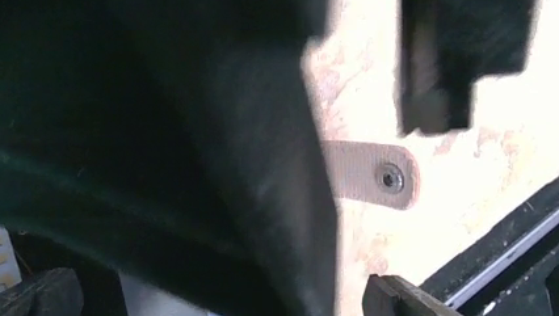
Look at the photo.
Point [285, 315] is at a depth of 8.0 centimetres.
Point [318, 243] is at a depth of 7.9 centimetres.
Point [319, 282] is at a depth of 8.0 centimetres.
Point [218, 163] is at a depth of 6.5 centimetres.
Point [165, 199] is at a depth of 7.3 centimetres.
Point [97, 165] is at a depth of 7.3 centimetres.
